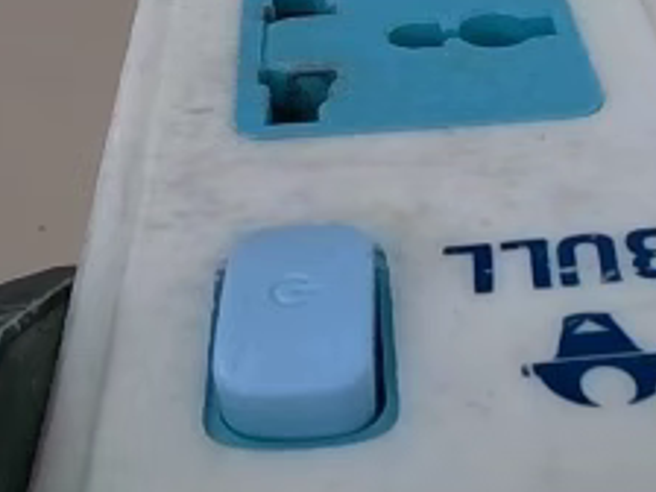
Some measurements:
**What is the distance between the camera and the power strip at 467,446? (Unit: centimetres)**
7 centimetres

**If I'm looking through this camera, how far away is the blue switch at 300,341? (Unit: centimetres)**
7 centimetres

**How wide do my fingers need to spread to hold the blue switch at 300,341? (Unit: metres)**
0.01 metres

